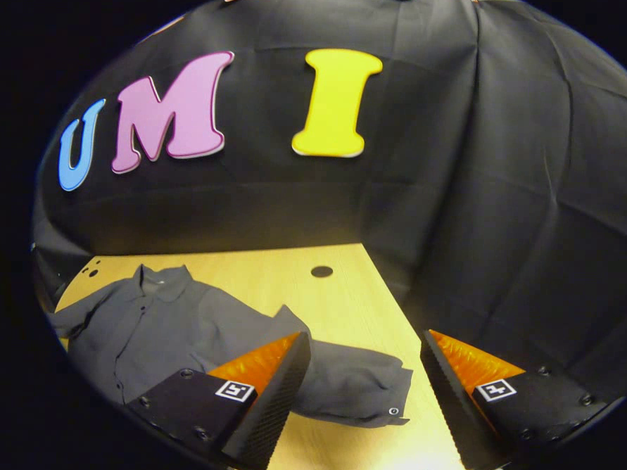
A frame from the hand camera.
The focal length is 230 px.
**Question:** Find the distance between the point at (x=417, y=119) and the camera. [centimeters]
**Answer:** About 43.8 cm.

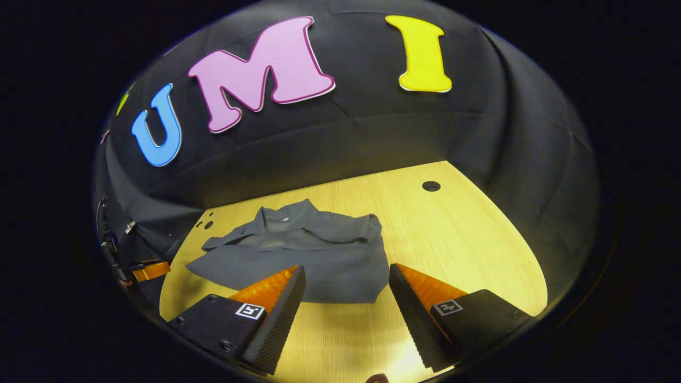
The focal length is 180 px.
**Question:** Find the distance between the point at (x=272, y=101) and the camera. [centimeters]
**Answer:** About 32.7 cm.

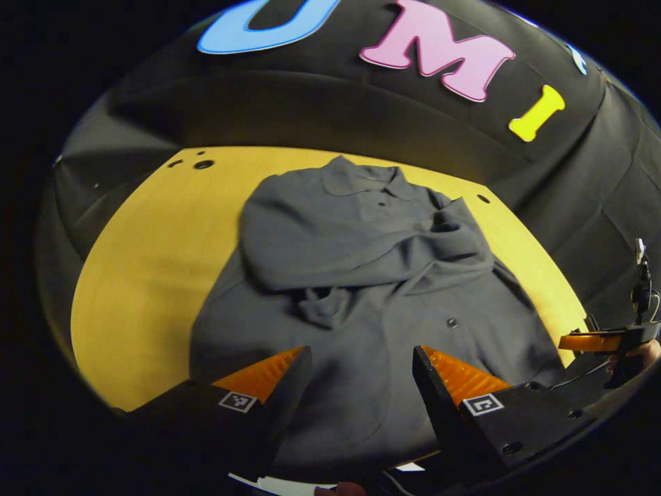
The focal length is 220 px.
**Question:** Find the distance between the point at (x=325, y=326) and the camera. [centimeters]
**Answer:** About 21.5 cm.

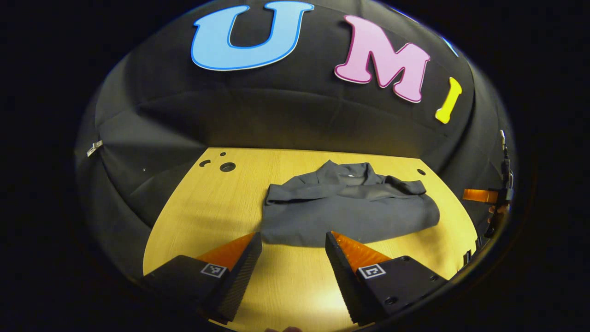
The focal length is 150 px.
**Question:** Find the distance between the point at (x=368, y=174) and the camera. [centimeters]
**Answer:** About 44.9 cm.

